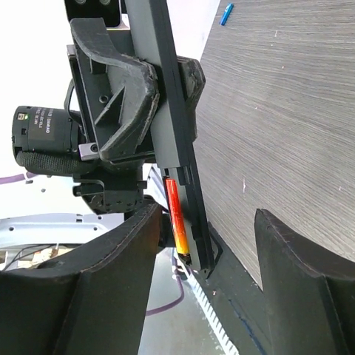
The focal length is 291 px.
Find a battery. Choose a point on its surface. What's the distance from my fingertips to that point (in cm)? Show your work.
Where the fingertips would meet: pixel (206, 212), depth ≈ 14.9 cm
Battery: pixel (175, 214), depth ≈ 15.2 cm
Ahead = object depth − fingertip depth = 15.2 − 14.9 = 0.3 cm
Right of the fingertips ≈ -1.6 cm
Down from the fingertips ≈ 0.2 cm
Total distance = √(ahead² + right² + down²) = √(0.3² + (-1.6)² + 0.2²) = 1.6 cm
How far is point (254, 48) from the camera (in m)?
0.49
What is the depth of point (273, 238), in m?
0.10
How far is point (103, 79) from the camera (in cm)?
19.5
